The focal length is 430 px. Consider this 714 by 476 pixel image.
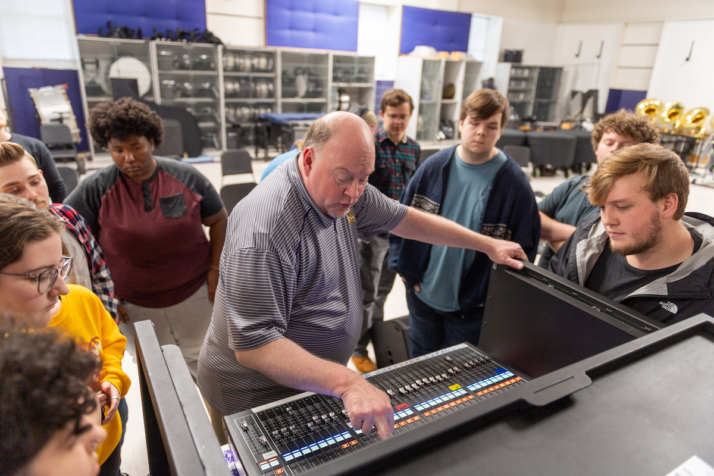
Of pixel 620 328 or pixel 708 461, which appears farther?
pixel 620 328

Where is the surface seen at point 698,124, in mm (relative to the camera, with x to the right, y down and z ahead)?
(6200, -2070, 7848)

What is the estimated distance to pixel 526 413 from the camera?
61 cm

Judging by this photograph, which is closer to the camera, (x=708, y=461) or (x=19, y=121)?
(x=708, y=461)

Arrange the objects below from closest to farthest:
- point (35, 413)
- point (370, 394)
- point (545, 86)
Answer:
point (35, 413)
point (370, 394)
point (545, 86)

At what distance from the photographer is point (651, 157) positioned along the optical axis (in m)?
1.15

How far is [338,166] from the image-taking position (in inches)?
44.1

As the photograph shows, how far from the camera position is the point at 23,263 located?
33.4 inches

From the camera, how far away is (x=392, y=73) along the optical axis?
1015cm

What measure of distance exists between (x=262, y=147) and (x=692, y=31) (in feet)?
30.6

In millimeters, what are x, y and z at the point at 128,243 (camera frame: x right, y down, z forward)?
(-996, 25, 1886)

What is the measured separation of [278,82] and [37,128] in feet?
13.5

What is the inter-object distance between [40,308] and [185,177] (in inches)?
46.8

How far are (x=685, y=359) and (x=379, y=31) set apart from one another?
34.5 feet

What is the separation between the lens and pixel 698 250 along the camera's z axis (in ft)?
3.69

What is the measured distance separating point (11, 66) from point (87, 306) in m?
7.77

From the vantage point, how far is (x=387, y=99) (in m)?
2.98

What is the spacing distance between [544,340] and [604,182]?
1.56ft

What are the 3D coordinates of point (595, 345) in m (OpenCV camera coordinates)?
(0.55, 0.25, 1.00)

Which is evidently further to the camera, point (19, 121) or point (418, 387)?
point (19, 121)

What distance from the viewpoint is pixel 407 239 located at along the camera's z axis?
1986mm

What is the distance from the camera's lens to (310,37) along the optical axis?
885cm

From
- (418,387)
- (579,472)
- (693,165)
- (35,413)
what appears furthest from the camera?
(693,165)
